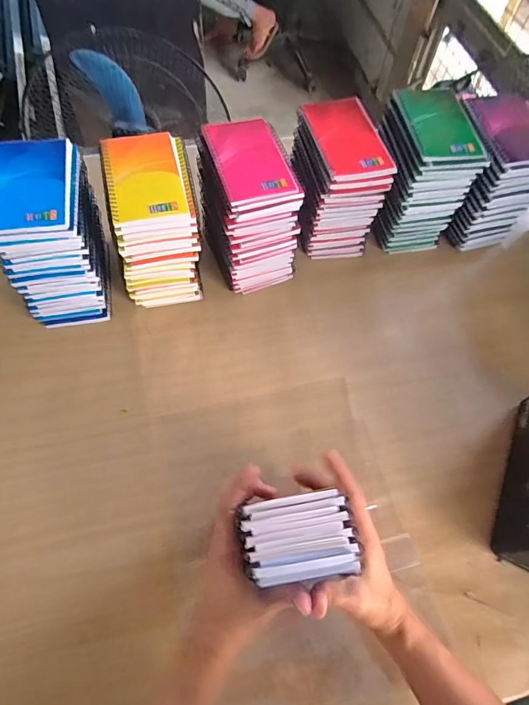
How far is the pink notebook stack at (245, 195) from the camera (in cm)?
55.6
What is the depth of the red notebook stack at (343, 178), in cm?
58.4
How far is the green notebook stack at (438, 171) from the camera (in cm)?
61.4
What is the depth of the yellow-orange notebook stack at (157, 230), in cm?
53.0
